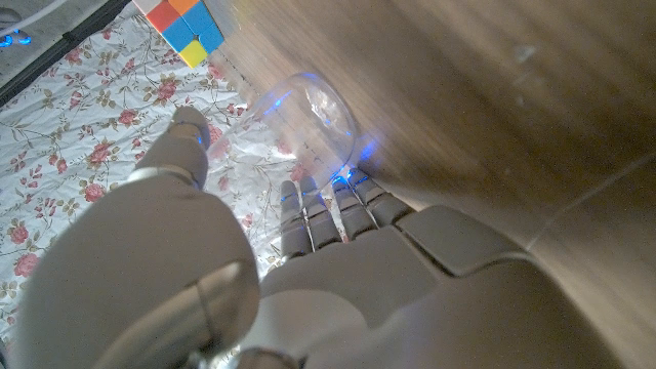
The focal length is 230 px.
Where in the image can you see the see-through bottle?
[312, 113]

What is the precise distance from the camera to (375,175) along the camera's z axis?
17.1 centimetres

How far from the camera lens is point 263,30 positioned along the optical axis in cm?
14.7

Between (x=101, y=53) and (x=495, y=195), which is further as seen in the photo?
(x=101, y=53)

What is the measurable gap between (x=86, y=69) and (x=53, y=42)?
0.173 metres

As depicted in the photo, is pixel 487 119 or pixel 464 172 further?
pixel 464 172

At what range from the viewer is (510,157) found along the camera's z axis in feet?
0.211

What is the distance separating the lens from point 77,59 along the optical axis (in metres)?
0.689

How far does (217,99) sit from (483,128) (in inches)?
27.80

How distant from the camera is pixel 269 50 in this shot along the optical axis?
0.555ft

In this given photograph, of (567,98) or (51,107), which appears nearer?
(567,98)

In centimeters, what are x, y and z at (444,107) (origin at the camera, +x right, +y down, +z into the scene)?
(3.8, -2.4, 7.1)

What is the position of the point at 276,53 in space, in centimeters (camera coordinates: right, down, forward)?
(-3.2, -8.7, 15.9)

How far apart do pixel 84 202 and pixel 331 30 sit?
32.51 inches

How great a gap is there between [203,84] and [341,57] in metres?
0.694

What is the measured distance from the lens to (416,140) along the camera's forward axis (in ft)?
0.315

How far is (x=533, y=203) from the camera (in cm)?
6.9

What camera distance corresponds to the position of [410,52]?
0.219ft
